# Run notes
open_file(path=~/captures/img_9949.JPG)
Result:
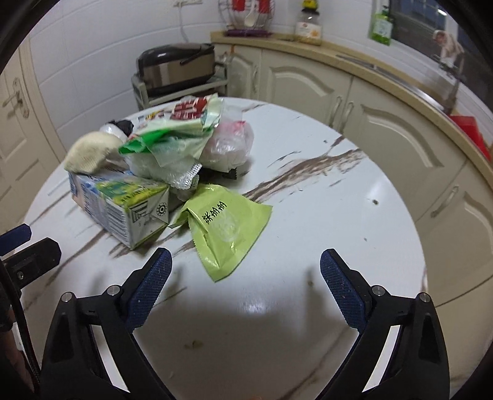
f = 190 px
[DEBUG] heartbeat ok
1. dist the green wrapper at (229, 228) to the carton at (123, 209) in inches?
Close to 3.2in.
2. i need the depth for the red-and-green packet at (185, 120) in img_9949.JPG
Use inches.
The depth is 5.2in.
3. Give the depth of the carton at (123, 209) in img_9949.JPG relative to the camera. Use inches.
That's 4.2in.
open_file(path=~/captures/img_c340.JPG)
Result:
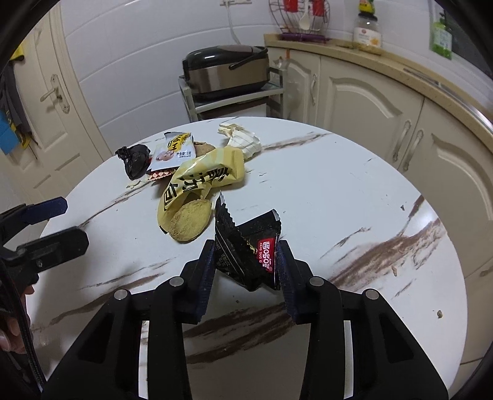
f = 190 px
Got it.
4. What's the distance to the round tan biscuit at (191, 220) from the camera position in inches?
I'd say 6.0in.
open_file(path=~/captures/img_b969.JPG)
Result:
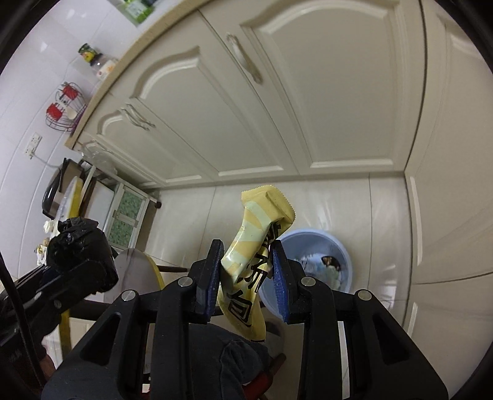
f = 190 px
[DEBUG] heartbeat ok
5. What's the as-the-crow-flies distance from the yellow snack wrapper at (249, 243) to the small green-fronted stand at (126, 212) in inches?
It comes to 48.4in.
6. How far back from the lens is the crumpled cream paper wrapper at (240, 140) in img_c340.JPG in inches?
Somewhere near 7.8in.
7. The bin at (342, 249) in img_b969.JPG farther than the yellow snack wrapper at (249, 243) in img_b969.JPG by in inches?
The bin at (342, 249) in img_b969.JPG is 14.1in farther back.
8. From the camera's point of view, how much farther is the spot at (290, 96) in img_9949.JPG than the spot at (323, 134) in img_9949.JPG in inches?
The spot at (290, 96) in img_9949.JPG is farther by 16.0in.
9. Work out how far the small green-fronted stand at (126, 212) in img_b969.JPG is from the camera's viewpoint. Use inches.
I'd estimate 41.7in.
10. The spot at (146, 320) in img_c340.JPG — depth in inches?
Around 2.4in.
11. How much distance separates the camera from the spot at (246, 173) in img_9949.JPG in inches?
It's 8.1in away.
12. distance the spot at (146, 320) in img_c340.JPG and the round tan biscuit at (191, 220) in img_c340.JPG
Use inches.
They're about 3.8in apart.
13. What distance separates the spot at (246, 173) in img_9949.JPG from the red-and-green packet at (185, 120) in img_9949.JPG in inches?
Best guess: 3.6in.
